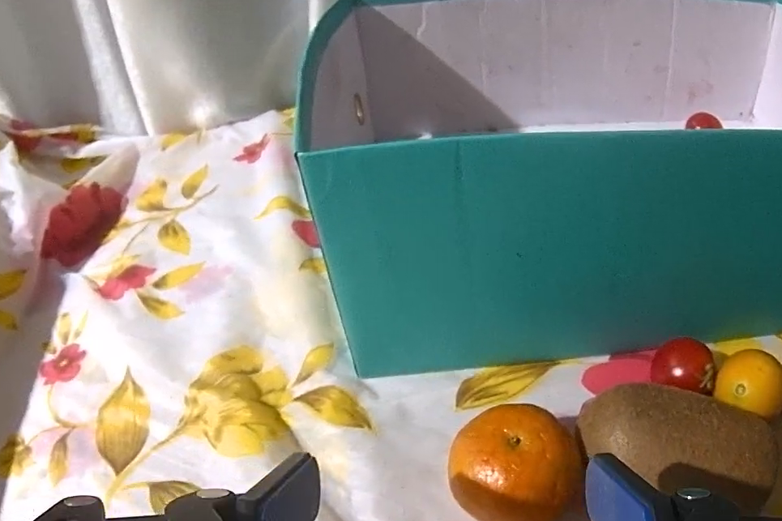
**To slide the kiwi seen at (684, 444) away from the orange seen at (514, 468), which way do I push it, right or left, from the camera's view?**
Right

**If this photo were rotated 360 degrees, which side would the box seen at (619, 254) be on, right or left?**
Right

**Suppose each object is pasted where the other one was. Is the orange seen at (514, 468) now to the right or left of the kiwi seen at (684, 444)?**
Right

